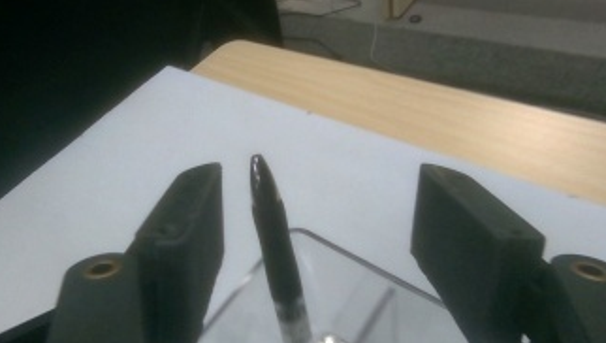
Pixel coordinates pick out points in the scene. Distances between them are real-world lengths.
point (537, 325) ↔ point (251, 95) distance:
34.8 cm
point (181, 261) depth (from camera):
6.9 cm
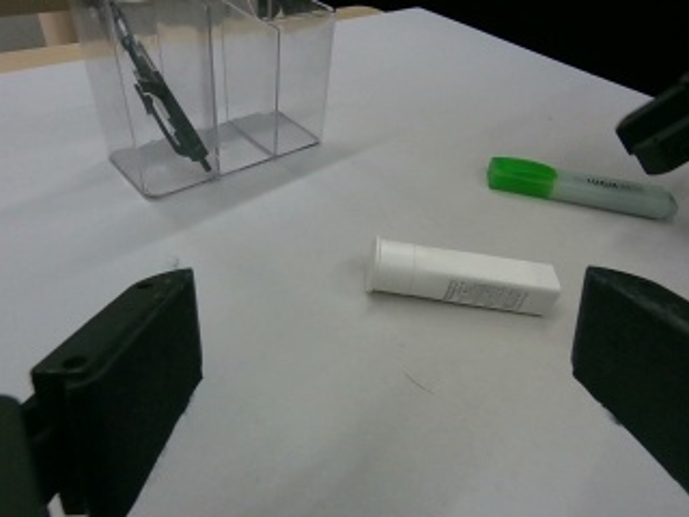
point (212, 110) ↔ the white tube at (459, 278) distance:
15.5 cm
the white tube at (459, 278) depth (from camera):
21.3 cm
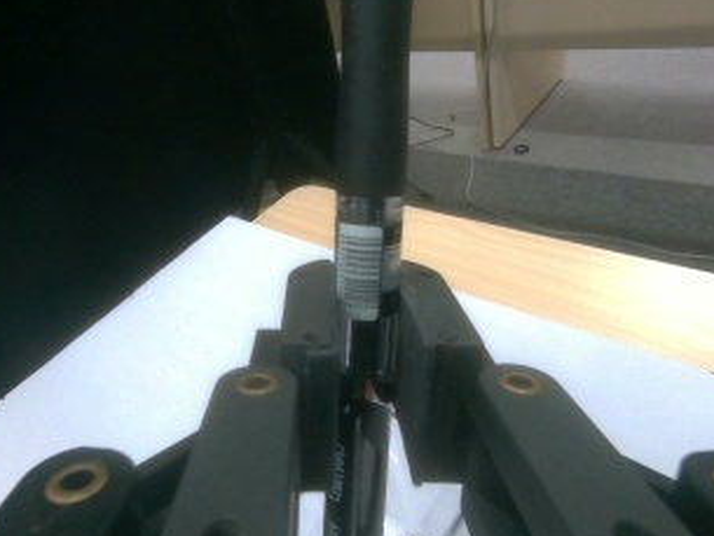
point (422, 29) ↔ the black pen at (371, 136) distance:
166.5 cm
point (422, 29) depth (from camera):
157.9 cm
